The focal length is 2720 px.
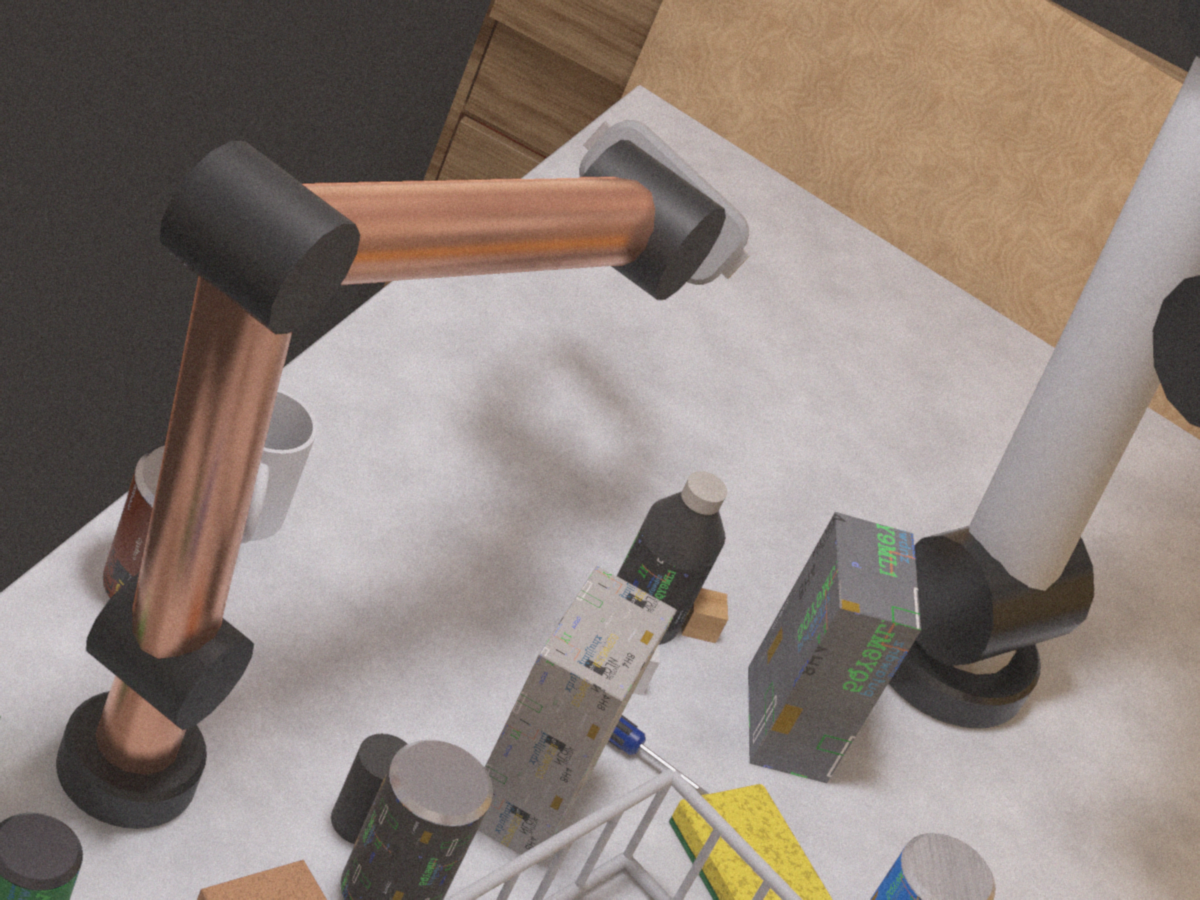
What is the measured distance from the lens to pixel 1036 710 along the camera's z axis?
2.076 m

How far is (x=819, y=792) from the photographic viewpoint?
193.6 centimetres

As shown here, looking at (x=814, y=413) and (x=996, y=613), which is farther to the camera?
(x=814, y=413)

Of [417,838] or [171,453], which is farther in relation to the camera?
[417,838]

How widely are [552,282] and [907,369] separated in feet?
1.054

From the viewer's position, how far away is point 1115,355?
1.846 m

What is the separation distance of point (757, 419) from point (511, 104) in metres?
0.620

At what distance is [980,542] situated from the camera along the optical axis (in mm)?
1971

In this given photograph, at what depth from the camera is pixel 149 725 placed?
5.474 feet

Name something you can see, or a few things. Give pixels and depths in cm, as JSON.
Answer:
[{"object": "bottle", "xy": [678, 546], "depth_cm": 192.1}]

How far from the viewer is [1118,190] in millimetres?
2326

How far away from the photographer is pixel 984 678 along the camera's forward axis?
6.656 ft

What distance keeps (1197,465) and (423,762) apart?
3.166 feet

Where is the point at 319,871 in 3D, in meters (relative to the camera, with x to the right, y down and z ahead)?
(-0.179, 0.269, 1.737)

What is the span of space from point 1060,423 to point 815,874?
355 mm

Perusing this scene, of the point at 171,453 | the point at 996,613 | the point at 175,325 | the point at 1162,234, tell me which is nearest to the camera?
the point at 171,453

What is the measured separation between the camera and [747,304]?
7.621 feet

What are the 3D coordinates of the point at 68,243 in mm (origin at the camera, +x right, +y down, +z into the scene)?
(-597, -232, 3054)
